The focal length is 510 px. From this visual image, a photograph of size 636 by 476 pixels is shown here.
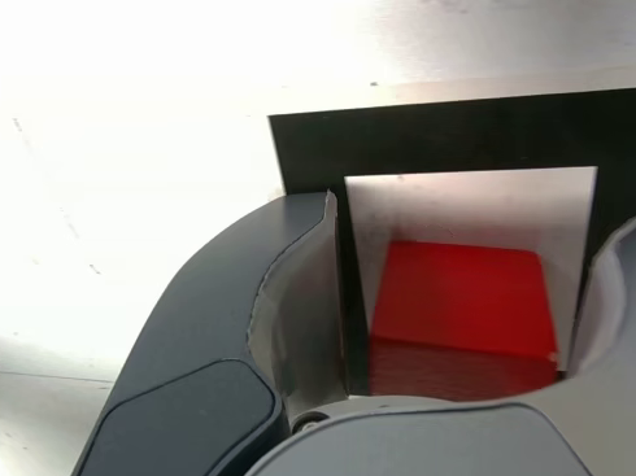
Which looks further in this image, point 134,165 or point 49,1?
point 134,165

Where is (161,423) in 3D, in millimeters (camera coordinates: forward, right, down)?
(69, -21, 25)

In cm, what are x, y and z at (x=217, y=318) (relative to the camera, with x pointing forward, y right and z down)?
(8.5, -1.7, 1.4)

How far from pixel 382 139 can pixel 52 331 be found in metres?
0.16

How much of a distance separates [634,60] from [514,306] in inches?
2.31

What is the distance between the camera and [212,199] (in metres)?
0.15

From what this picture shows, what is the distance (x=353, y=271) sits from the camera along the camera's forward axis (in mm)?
153

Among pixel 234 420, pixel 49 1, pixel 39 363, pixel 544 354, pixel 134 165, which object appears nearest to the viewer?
pixel 234 420

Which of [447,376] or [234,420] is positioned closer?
[234,420]

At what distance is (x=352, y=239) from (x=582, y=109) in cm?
6.7

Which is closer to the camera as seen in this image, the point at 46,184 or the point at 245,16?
the point at 245,16

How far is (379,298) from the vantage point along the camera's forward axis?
0.406 feet

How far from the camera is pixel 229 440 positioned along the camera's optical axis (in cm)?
6.5

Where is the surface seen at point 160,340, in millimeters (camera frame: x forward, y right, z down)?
(83, -26, 17)

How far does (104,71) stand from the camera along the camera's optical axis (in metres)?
0.14

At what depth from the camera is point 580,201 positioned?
0.407 ft

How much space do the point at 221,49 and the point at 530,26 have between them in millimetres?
71

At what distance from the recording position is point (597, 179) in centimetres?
12.0

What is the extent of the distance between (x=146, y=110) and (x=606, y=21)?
0.11m

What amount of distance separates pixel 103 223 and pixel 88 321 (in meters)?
0.05

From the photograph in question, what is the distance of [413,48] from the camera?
0.11 meters

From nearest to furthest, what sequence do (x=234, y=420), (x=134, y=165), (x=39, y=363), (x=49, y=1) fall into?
(x=234, y=420) < (x=49, y=1) < (x=134, y=165) < (x=39, y=363)

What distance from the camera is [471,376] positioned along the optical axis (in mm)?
112
